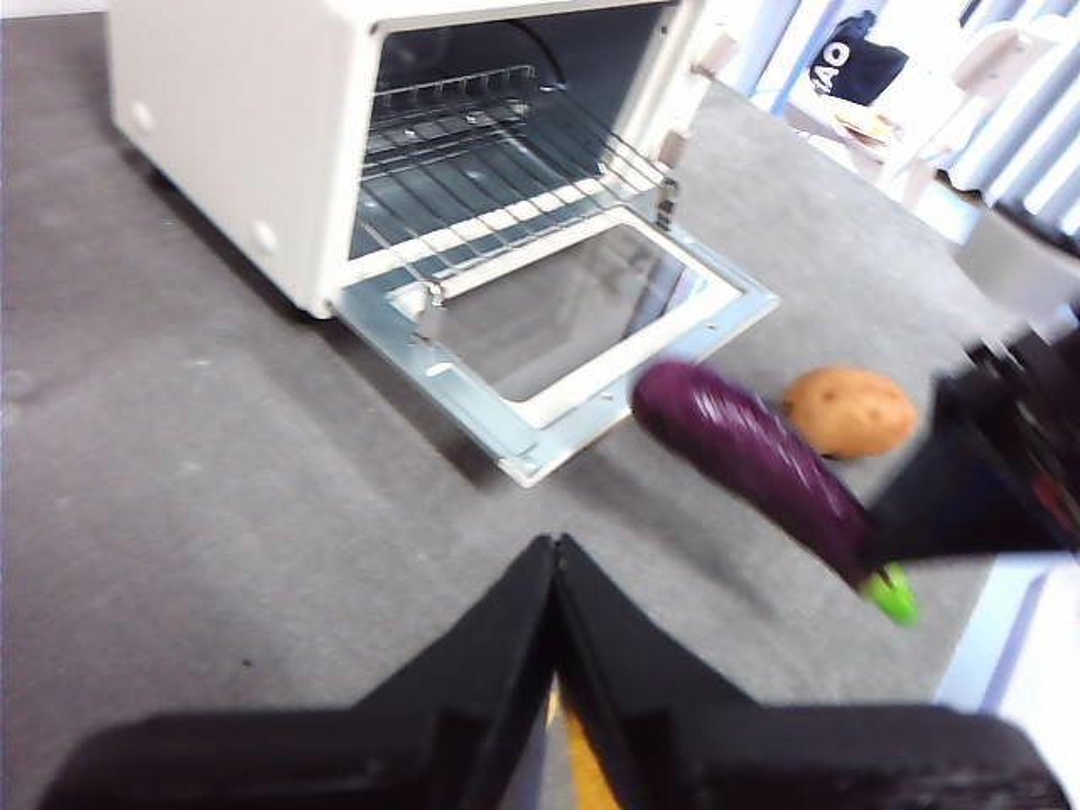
**Question:** I'm curious how wide the brown potato at pixel [851, 412] is. Roughly is fine.
**Answer:** 6 cm

**Question:** Seen from the camera, which is farther off, the oven at pixel [218, 118] or the eggplant at pixel [760, 456]?
**Answer:** The oven

**Question:** The brown potato at pixel [851, 412]: how long? Roughly is fine.
**Answer:** 9 cm

